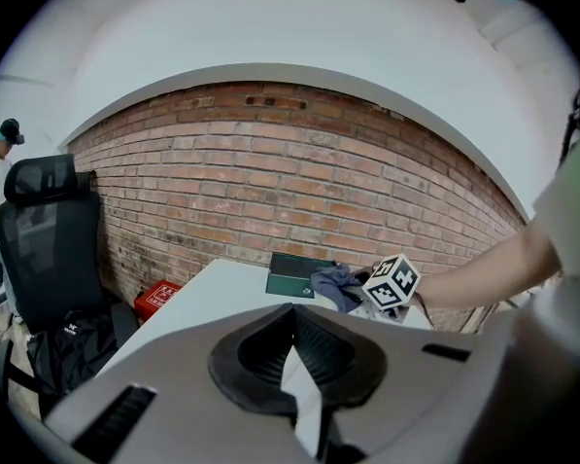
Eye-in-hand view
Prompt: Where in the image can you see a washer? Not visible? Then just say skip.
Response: skip

